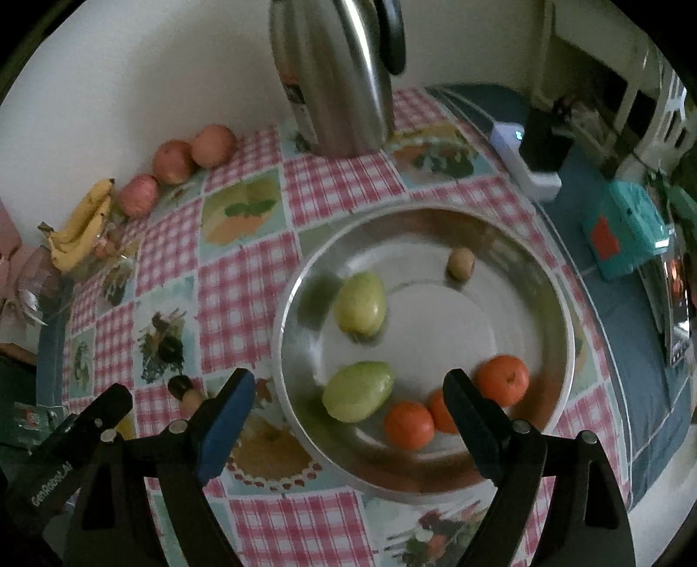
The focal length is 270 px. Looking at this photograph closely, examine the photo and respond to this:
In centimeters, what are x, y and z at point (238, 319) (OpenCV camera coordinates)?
(-10.4, 1.9, 24.0)

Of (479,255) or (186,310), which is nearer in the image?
(479,255)

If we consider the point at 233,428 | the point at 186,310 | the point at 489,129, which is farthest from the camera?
the point at 489,129

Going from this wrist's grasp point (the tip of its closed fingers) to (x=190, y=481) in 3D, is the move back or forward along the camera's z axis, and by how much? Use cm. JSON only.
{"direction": "back", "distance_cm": 8.2}

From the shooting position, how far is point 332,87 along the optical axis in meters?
0.209

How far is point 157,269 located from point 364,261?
0.271 metres

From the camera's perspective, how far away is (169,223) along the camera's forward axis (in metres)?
0.314

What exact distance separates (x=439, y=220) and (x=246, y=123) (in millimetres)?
358

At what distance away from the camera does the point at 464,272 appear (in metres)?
0.204

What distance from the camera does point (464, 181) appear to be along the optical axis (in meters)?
0.252

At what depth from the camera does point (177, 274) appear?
0.276m

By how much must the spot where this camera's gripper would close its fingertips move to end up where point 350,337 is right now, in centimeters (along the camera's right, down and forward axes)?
(0.2, -0.6, 8.6)

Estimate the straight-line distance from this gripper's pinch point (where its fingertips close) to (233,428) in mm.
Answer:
63

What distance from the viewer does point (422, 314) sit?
8.40 inches

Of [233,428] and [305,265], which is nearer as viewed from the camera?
[233,428]

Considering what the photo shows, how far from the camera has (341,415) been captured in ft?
0.556

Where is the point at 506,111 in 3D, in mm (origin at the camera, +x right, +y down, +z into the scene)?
(261, -309, 298)

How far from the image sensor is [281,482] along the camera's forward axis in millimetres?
181

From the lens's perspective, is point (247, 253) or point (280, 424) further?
point (247, 253)

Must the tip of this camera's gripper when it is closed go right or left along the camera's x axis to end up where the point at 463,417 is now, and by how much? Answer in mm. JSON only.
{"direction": "right", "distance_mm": 42}

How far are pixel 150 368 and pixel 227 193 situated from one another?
0.240 metres

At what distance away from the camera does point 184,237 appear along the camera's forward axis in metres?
0.294

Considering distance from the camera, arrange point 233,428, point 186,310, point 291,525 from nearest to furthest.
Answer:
point 233,428
point 291,525
point 186,310

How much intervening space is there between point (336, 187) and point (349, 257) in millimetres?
100

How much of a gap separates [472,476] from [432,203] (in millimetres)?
216

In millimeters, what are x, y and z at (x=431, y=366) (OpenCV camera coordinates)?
(65, 52, 197)

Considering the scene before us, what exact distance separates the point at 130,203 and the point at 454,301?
18.90 inches
